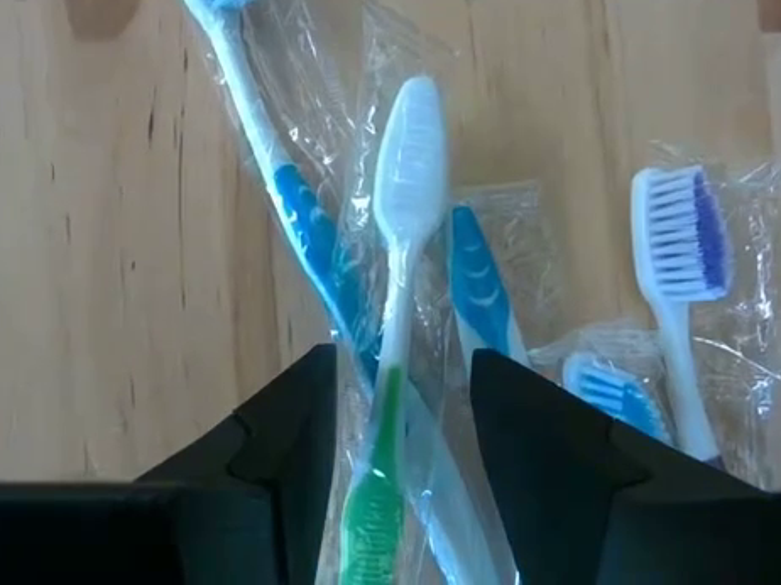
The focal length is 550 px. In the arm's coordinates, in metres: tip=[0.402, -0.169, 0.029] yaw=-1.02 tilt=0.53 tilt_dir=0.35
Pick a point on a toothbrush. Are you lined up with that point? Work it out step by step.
Toothbrush: at (680, 235)
Going straight down, the gripper lands at: (405, 381)
Offset right in the picture ≈ 0.061 m
Offset up in the picture ≈ 0.030 m
Picture right, in the arm's axes = (cos(yaw), sin(yaw)) = (cos(-1.02), sin(-1.02)) = (0.523, -0.852)
Picture up, in the arm's axes = (-sin(yaw), cos(yaw)) = (0.852, 0.523)
Move = offset right × picture right + offset up × picture up = 0.061 × (0.523, -0.852) + 0.030 × (0.852, 0.523) = (0.057, -0.036) m
Goal = tip + move = (0.402, -0.169) + (0.057, -0.036) = (0.459, -0.205) m
Distance to move = √(0.057² + (-0.036)²) = 0.067 m
Lined up (within 0.02 m)? 0.067 ≥ 0.02, so no
